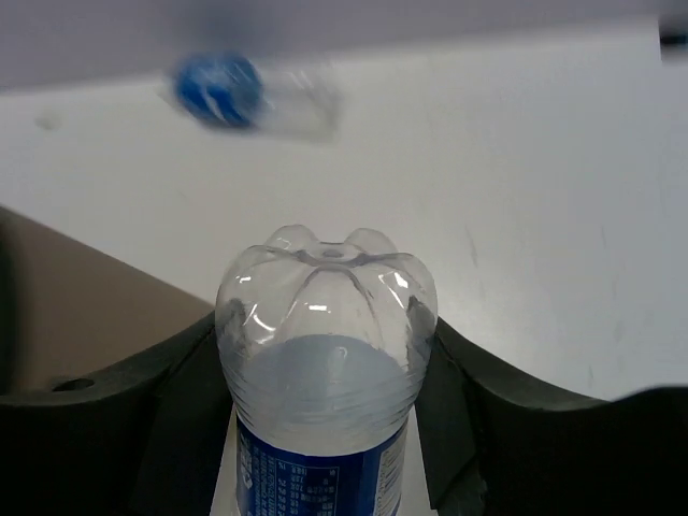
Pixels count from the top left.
The distance from the camera to the spot at (211, 491) is 4.1 inches.
Between the spot at (668, 105) and the spot at (66, 138), the one that lies farther from the camera is the spot at (66, 138).
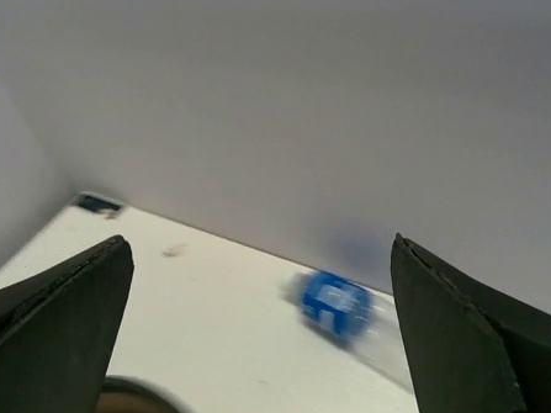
The distance from the camera to the spot at (19, 344) is 3.4 inches.
Between the spot at (319, 207) and the spot at (77, 322), the one that lies farther from the camera is the spot at (319, 207).
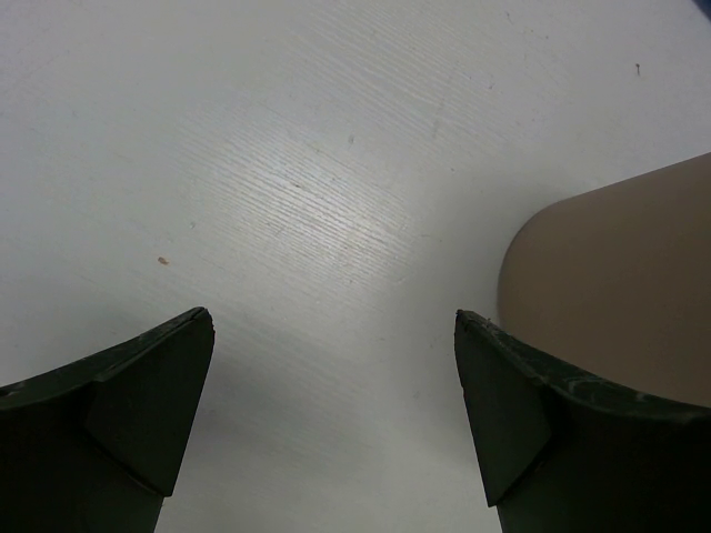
The distance from the camera to the spot at (24, 298) is 10.4 inches.
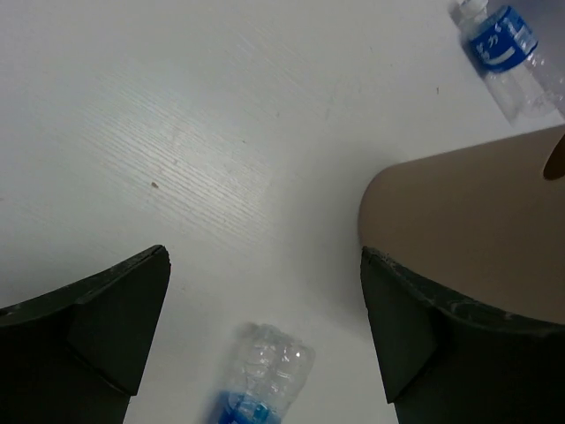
The distance from the camera to the spot at (92, 84) is 12.0 inches.
